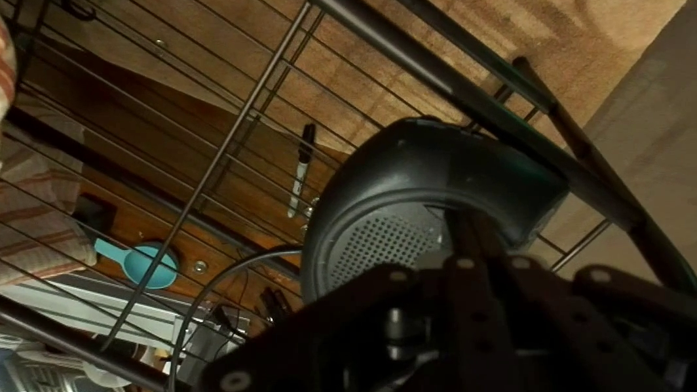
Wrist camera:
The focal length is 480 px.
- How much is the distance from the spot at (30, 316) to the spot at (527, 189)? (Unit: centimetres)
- 32 cm
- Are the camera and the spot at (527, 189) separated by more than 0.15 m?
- yes
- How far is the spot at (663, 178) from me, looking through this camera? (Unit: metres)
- 1.29 m
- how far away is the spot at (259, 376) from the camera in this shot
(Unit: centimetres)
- 9 cm
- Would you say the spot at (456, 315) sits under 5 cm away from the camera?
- no
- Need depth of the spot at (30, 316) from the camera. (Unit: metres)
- 0.32 m
